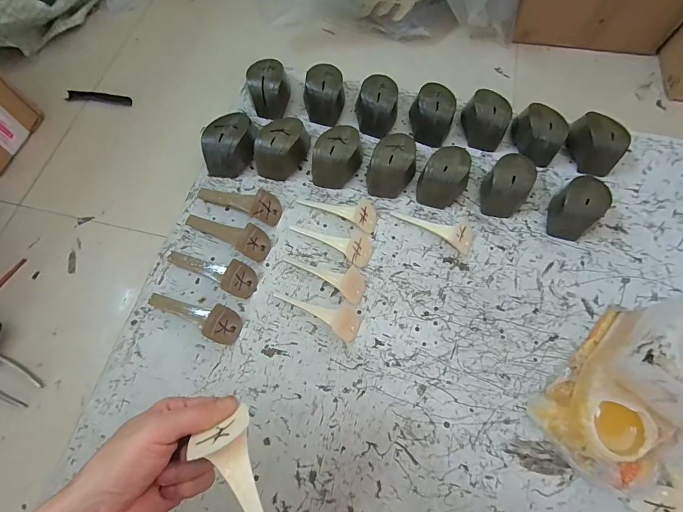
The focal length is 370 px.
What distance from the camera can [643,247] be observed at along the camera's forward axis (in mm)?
582

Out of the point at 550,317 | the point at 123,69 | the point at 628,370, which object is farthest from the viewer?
the point at 123,69

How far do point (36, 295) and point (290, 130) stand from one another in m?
0.47

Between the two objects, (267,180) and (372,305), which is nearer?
(372,305)

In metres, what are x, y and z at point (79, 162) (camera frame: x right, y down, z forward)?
(-0.474, -0.169, 0.659)

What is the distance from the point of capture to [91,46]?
73.7cm

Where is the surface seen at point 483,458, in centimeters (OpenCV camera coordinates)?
(18.3, 26.0, 47.2)

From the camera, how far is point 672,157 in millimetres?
646

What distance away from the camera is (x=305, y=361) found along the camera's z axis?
51.7 cm

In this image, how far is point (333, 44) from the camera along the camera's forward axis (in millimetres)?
763

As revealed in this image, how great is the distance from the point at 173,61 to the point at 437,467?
0.84m

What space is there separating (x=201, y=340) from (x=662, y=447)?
0.61 meters

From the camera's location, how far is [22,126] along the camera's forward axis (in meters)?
0.64

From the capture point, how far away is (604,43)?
2.396ft

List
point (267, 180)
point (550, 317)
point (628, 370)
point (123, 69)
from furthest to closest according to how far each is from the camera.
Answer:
point (123, 69)
point (267, 180)
point (550, 317)
point (628, 370)

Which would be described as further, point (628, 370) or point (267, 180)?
point (267, 180)

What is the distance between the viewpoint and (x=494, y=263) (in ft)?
1.88

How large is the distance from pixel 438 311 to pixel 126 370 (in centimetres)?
45.4

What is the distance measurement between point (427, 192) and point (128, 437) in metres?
0.50

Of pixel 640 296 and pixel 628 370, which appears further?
pixel 640 296

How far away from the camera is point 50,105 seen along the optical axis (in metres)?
0.68

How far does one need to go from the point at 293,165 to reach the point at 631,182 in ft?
1.91

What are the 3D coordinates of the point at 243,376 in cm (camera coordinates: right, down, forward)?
(-13.6, 16.9, 51.0)
